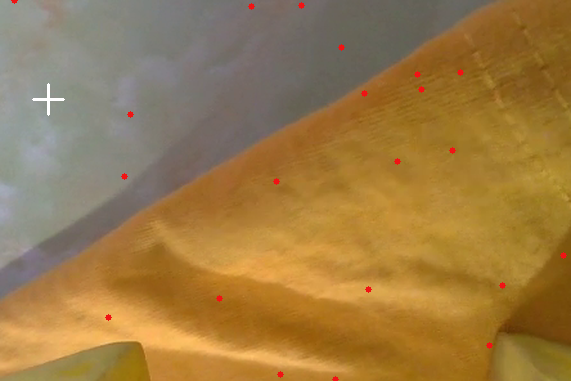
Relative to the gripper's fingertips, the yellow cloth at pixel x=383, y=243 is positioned 1.1cm right, 2.3cm up and 0.4cm forward.
